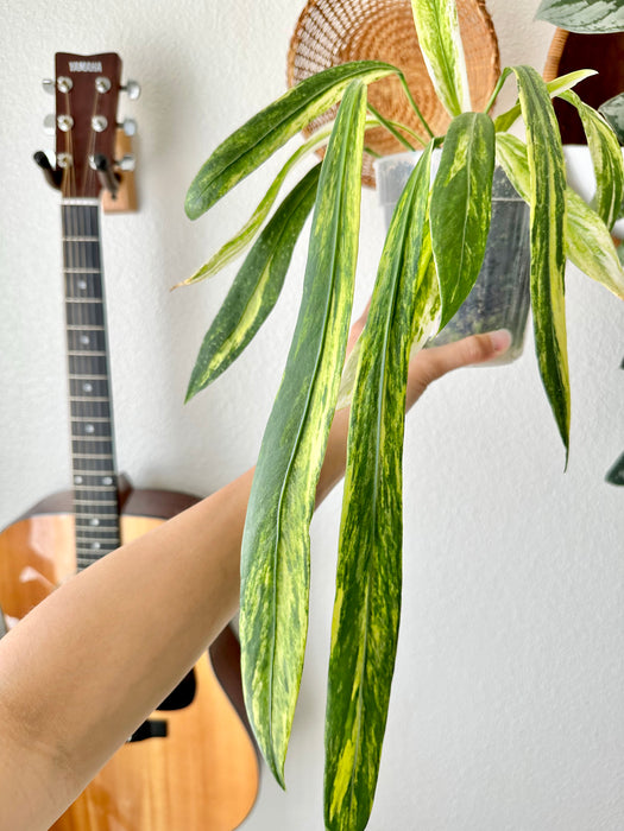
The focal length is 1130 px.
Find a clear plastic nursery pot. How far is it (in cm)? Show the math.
Position in the image: (498, 260)
Opposite edges: (415, 151), (522, 348)
Span in pixels = sqrt((522 - 415)**2 + (348 - 151)**2) = 224 px
Actual span ~ 17.3 cm
Distance = focal length * actual span / span in pixels = 1130 * 17.3 / 224 = 87.3 cm
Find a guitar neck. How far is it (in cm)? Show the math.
Position in the image: (89, 384)
Opposite edges: (79, 198), (96, 558)
Span in pixels = sqrt((96 - 79)**2 + (558 - 198)**2) = 360 px
Actual span ~ 38.0 cm
Distance = focal length * actual span / span in pixels = 1130 * 38.0 / 360 = 119.3 cm
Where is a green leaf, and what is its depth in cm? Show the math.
Position in the image: (297, 446)
Opposite edges: (278, 779), (359, 81)
Span in pixels = sqrt((359 - 278)**2 + (779 - 81)**2) = 703 px
Actual span ~ 42.0 cm
Distance = focal length * actual span / span in pixels = 1130 * 42.0 / 703 = 67.5 cm
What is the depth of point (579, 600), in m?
1.269
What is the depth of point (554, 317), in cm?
66.5
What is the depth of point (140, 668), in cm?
75.4
